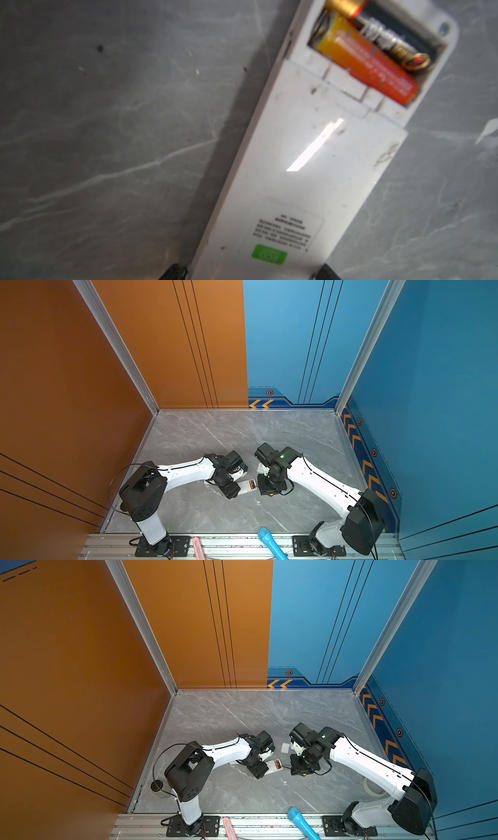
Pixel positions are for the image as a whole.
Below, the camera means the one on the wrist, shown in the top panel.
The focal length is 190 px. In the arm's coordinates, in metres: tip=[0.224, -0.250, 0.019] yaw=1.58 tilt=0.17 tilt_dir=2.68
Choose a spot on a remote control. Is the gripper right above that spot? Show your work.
Remote control: at (293, 176)
Spot straight below the gripper: (247, 276)
Gap right in the picture: about 0.016 m
Gap up in the picture: about 0.052 m
Picture right, in the arm's axes = (cos(yaw), sin(yaw)) = (cos(1.58), sin(1.58)) = (-0.009, 1.000)
Picture up, in the arm's axes = (-sin(yaw), cos(yaw)) = (-1.000, -0.009)
Move = gap right * picture right + gap up * picture up = 0.016 * (-0.009, 1.000) + 0.052 * (-1.000, -0.009) = (-0.052, 0.016) m
New position = tip + move = (0.224, -0.250) + (-0.052, 0.016) = (0.172, -0.234) m
Length of the move = sqrt((-0.052)^2 + 0.016^2) = 0.054 m
Lined up (within 0.02 m)? 0.054 >= 0.02, so no
